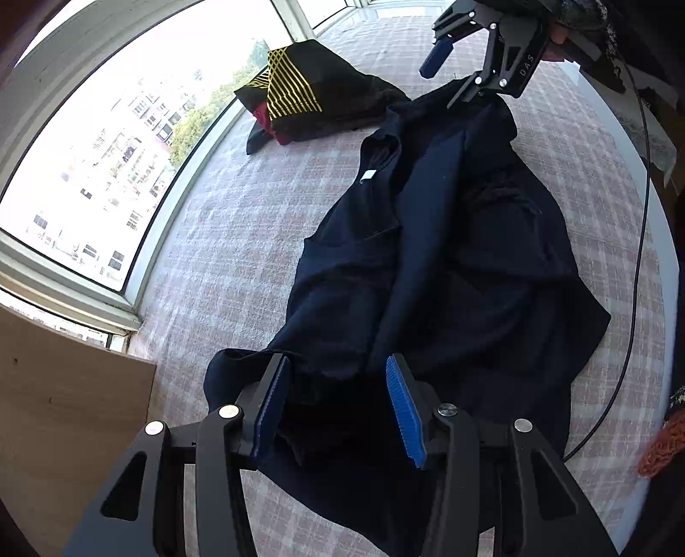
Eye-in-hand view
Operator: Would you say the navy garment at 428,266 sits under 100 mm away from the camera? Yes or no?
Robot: No.
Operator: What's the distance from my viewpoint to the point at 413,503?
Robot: 153 mm.
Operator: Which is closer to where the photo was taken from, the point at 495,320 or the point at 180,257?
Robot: The point at 495,320.
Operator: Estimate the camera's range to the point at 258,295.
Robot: 270 mm.
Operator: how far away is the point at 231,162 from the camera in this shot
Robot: 388 mm.
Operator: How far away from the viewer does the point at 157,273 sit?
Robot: 356 mm.
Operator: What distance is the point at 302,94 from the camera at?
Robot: 289 mm.
